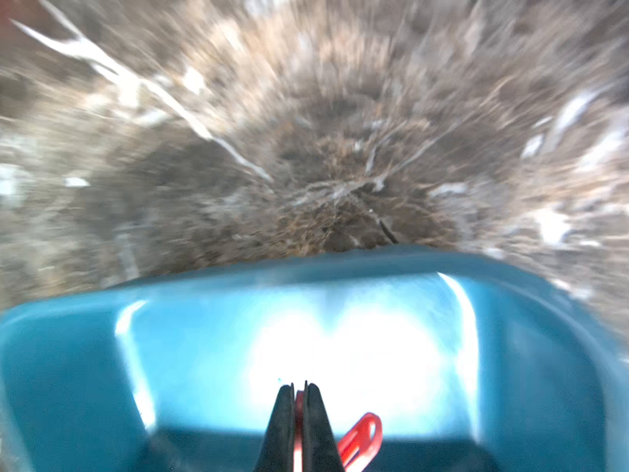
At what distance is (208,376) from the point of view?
0.17 metres

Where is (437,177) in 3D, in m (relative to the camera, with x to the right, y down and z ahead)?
(0.057, -0.025, 0.129)

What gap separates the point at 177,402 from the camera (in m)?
0.18

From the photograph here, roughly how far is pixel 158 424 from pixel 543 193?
0.27 metres

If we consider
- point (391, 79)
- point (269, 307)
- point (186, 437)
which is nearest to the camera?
point (391, 79)

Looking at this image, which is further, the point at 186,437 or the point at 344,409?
the point at 186,437

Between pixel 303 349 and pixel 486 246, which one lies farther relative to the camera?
pixel 303 349

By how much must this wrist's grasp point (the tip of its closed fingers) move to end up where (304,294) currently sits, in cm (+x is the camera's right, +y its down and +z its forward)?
(0.0, -2.2, 5.3)

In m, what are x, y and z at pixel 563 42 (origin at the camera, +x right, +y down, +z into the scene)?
(0.097, -0.070, 0.113)

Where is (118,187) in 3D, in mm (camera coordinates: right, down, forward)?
(-121, -28, 155)

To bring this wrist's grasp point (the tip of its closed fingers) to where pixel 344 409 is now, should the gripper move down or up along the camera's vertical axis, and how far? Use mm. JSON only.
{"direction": "down", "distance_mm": 43}

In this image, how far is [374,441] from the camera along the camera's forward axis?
11.3 cm

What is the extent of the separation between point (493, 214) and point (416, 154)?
1.72 inches

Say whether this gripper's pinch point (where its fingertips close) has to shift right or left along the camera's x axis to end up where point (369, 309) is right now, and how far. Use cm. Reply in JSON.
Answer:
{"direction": "right", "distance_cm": 3.5}

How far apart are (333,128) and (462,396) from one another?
0.15m

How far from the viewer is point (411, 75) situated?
4.80 inches

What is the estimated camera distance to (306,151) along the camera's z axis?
135 mm

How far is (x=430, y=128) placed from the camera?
4.92 inches

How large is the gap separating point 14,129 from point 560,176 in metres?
0.30

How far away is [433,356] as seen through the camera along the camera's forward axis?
0.14 meters

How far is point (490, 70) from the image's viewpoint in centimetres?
11.8

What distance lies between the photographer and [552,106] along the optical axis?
0.385 ft

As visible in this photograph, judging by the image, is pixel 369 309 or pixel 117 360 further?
pixel 117 360

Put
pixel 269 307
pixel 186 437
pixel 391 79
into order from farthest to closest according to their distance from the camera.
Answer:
pixel 186 437 > pixel 269 307 > pixel 391 79

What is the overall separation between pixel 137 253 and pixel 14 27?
13.9 centimetres

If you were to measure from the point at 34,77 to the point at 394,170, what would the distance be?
0.22 meters

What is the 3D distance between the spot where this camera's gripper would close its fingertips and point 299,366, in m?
0.07
